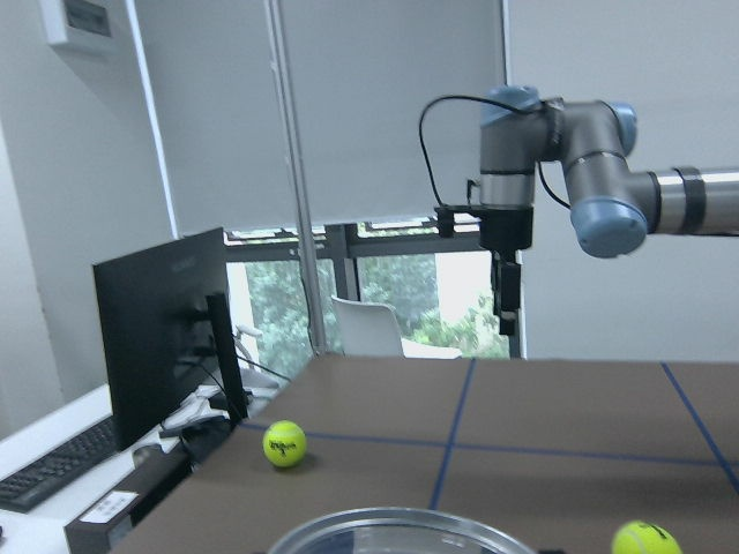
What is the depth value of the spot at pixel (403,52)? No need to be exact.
233 centimetres from the camera.
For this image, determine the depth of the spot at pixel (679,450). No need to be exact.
80 centimetres or so.
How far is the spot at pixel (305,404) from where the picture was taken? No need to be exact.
It's 108 centimetres away.
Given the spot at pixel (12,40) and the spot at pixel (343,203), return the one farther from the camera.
The spot at pixel (343,203), it's more distant.
